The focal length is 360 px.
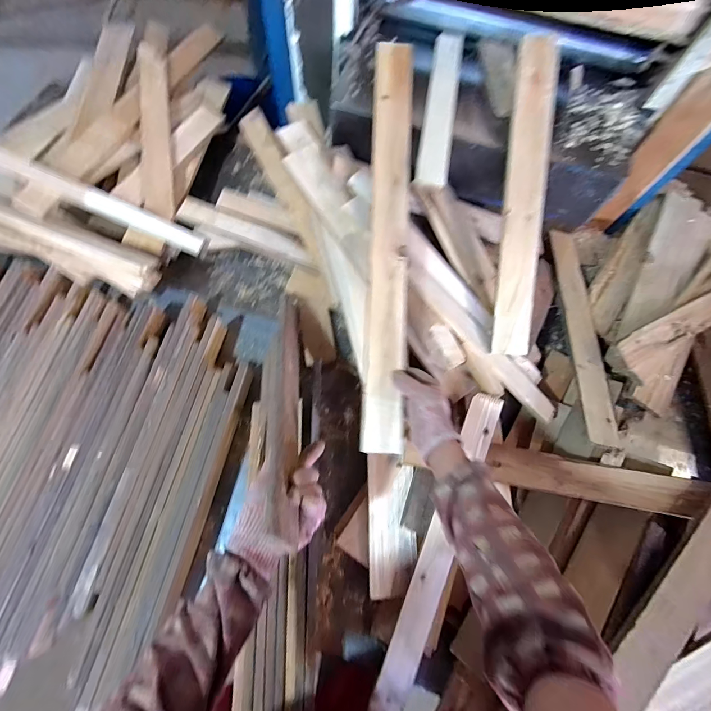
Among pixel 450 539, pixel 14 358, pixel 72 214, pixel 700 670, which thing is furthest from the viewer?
pixel 72 214

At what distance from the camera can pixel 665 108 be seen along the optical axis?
0.62 meters

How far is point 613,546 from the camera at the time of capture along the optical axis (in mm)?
570

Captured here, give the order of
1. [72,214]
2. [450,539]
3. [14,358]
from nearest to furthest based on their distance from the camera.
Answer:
[450,539] → [14,358] → [72,214]

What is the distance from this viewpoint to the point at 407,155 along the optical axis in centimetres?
59.1

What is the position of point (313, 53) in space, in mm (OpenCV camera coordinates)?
(-85, -607, 714)

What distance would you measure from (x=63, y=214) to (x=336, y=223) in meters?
0.59

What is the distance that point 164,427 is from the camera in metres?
0.61

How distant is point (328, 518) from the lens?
2.077 ft

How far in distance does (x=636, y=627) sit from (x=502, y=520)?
290mm

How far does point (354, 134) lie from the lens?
653 mm

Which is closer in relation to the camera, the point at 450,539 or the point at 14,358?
the point at 450,539

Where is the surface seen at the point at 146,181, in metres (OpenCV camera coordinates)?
(-0.436, -0.362, 0.741)

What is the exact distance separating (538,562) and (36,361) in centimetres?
83.2

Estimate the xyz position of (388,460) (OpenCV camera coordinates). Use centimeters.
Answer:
(5.8, 18.5, 62.4)

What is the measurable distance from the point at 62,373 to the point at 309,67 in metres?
0.77

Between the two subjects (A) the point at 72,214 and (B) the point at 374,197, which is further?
(A) the point at 72,214

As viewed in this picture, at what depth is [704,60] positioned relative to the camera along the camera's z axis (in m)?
0.55

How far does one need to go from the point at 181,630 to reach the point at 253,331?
0.52 meters

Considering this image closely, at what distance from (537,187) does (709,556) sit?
1.956 feet

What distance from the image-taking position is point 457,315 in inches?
25.33

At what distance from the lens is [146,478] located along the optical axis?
1.914 ft
